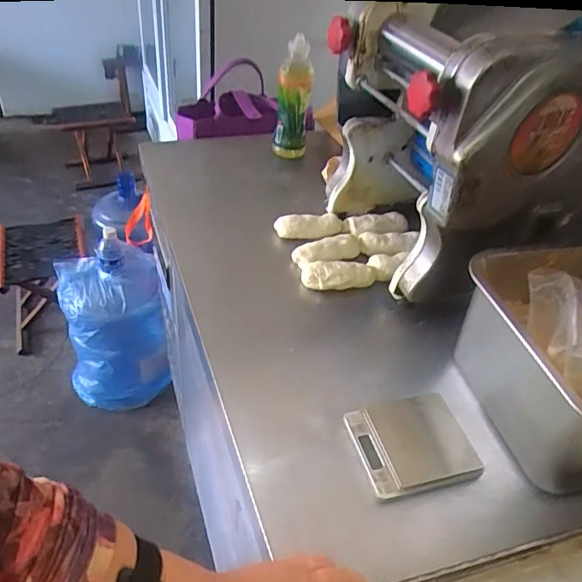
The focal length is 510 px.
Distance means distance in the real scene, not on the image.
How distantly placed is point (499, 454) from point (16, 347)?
56.78 inches

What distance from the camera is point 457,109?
54.7 centimetres

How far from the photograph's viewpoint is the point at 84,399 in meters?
1.44

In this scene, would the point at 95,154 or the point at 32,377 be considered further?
the point at 95,154

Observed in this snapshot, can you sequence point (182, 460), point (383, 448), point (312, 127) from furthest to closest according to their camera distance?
point (182, 460)
point (312, 127)
point (383, 448)

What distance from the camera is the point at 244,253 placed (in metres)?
0.93

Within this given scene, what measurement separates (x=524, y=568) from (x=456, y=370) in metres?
0.25

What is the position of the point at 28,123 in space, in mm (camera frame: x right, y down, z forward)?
(-1131, -721, 2178)

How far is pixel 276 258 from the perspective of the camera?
854mm

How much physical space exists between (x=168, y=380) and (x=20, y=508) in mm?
1258

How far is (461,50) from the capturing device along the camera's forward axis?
1.723ft

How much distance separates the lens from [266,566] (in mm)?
405

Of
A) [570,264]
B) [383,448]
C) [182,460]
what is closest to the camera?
[383,448]

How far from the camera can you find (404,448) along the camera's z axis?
547 millimetres

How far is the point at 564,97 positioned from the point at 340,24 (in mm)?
308

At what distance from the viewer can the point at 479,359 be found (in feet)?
2.02

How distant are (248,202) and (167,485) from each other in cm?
76.2

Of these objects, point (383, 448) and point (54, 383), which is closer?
point (383, 448)

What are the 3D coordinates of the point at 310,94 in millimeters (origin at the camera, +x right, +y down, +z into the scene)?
(39, -394, 1014)

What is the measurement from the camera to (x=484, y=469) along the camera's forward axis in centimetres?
53.5

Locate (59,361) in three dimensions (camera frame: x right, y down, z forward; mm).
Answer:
(-688, 210, 1502)

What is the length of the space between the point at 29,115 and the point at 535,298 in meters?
2.31

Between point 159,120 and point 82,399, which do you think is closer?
point 82,399
